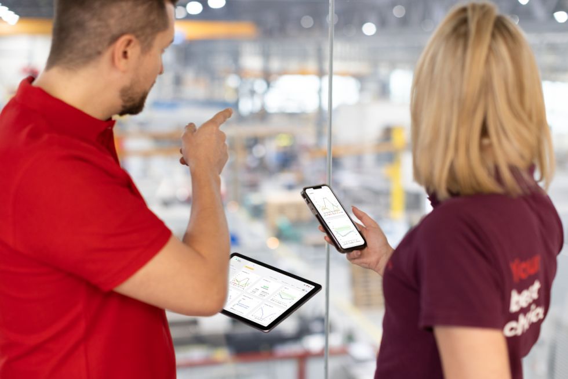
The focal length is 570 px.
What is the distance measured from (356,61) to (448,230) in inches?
330

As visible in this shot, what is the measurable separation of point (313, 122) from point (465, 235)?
12.3m

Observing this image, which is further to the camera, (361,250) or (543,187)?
(361,250)

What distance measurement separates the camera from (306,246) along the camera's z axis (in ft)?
40.1

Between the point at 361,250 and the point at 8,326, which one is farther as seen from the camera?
the point at 361,250

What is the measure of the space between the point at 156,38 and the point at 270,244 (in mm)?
11411

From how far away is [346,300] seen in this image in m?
10.4

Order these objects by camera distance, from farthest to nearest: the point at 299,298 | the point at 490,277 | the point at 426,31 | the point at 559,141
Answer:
the point at 426,31 > the point at 559,141 > the point at 299,298 > the point at 490,277

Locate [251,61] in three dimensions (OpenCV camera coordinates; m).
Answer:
(-0.62, -2.41, 10.73)

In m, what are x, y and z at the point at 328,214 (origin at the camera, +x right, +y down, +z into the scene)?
(0.10, 0.06, 1.28)

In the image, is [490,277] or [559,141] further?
[559,141]

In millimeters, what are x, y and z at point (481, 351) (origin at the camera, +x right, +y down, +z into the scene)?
(261, 214, 755)

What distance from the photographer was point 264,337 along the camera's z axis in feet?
27.3

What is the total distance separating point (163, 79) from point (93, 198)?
319 inches

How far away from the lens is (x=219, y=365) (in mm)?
7008

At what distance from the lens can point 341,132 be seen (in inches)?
496

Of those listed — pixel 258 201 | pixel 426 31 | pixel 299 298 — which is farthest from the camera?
pixel 258 201

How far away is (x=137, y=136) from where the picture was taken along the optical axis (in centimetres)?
855

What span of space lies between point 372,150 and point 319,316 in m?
4.49

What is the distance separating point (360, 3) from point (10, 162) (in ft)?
10.3

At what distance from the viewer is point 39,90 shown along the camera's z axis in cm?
94

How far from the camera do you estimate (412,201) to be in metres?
11.0

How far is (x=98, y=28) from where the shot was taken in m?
0.91
